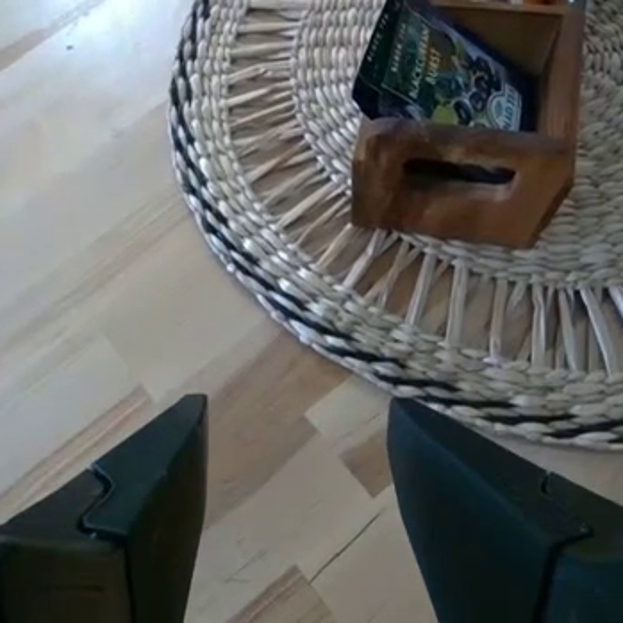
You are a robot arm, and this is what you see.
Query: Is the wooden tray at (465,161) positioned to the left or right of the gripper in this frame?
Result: right
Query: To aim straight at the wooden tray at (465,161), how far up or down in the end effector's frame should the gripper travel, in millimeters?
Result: 40 up
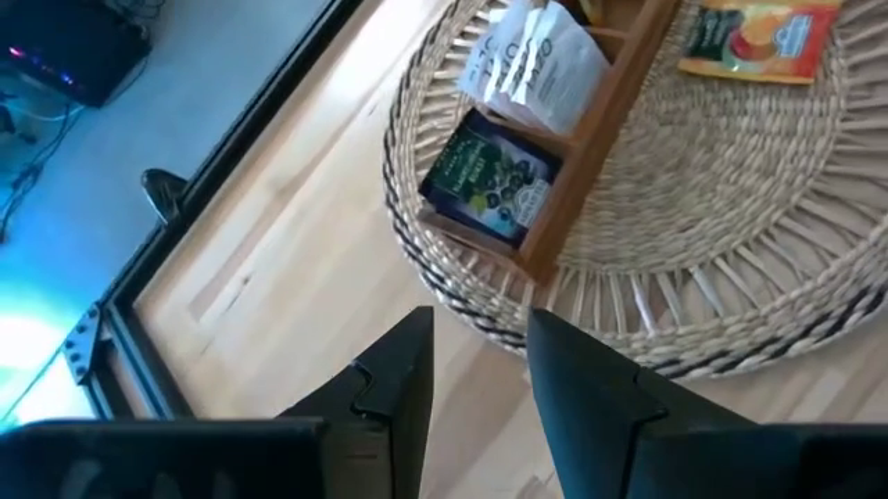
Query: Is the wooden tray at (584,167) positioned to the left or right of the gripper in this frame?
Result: right
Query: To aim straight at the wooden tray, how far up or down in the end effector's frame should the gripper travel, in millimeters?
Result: 9 up
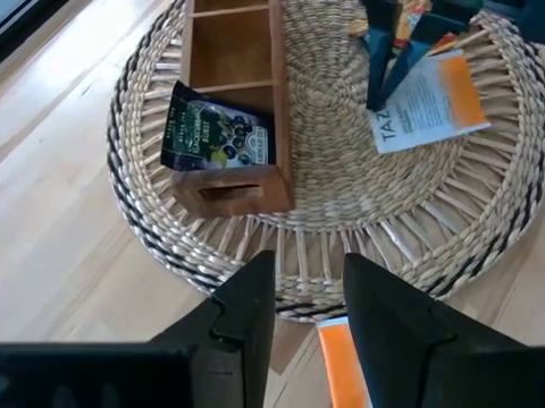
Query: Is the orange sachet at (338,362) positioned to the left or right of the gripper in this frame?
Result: right
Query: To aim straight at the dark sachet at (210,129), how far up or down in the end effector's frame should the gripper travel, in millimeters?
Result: 19 up
